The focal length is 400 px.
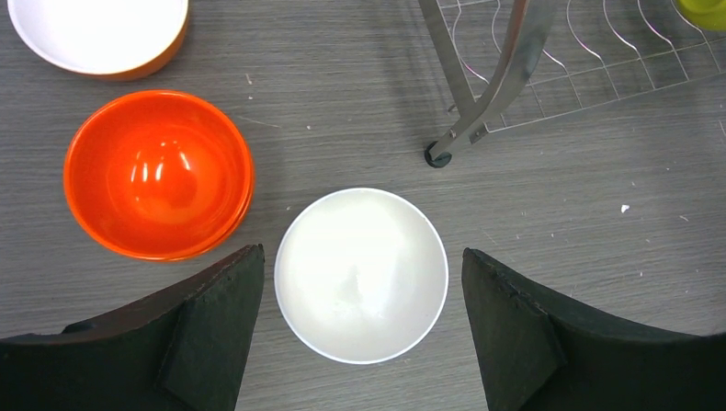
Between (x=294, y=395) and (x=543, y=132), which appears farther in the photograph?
(x=543, y=132)

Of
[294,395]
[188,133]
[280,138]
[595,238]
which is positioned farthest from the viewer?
[595,238]

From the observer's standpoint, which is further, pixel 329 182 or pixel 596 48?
pixel 596 48

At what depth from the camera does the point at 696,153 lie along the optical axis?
39.5cm

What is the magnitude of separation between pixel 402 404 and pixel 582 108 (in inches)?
12.63

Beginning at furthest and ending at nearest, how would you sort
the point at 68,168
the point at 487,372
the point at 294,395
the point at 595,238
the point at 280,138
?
1. the point at 595,238
2. the point at 280,138
3. the point at 294,395
4. the point at 68,168
5. the point at 487,372

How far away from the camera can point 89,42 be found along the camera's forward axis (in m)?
0.29

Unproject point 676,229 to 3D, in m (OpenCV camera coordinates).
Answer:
(0.305, 0.023, 0.378)

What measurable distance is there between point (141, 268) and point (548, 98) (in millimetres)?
390

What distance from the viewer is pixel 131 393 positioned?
6.6cm

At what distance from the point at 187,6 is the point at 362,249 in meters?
0.22

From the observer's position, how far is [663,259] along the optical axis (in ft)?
1.22

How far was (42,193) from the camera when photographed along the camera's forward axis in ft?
1.00

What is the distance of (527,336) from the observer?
8.6 cm

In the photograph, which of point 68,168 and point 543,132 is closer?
point 68,168

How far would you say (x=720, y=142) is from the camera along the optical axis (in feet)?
1.32

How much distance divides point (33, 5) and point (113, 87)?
0.07 metres

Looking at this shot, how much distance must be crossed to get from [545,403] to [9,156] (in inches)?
15.46

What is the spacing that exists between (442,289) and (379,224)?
0.07m

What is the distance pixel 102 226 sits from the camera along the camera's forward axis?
9.87 inches

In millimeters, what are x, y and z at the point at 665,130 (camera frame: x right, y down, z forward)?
(308, -77, 395)

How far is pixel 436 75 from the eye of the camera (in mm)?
370

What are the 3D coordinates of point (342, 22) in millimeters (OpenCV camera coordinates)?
(-19, -169, 366)
